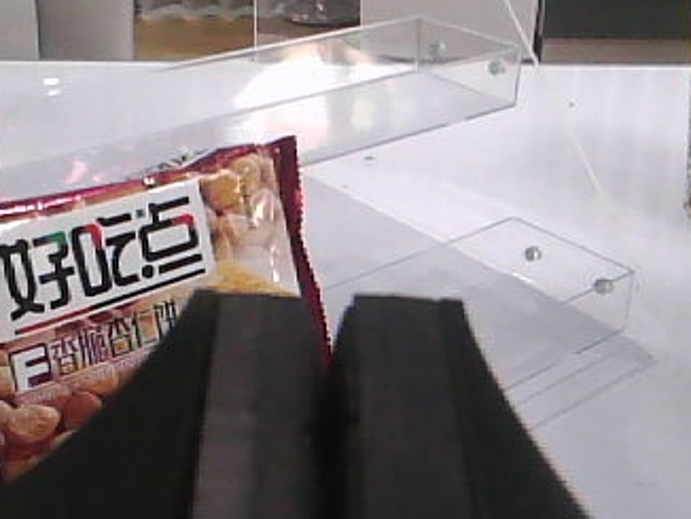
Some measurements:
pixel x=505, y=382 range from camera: 485 mm
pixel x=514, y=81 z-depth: 536 mm
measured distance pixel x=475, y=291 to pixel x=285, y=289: 189 mm
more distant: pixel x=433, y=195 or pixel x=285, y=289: Pixel x=433, y=195
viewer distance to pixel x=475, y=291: 560 mm
